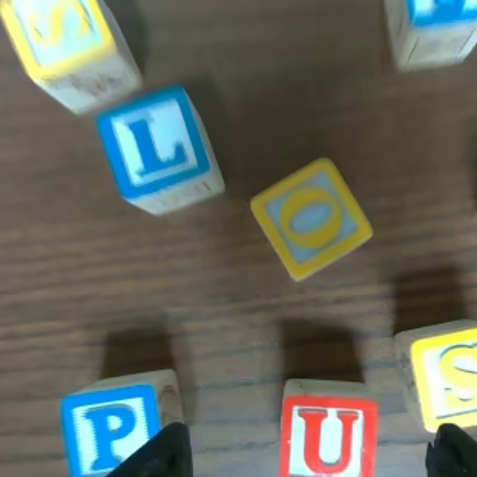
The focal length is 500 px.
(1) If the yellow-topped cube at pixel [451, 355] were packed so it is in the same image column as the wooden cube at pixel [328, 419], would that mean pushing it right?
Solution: No
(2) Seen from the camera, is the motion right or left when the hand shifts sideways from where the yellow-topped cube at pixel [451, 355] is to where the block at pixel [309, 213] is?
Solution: Left
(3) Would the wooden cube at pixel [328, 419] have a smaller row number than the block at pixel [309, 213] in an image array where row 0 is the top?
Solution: No
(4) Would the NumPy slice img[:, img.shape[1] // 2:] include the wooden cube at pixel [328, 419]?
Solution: Yes
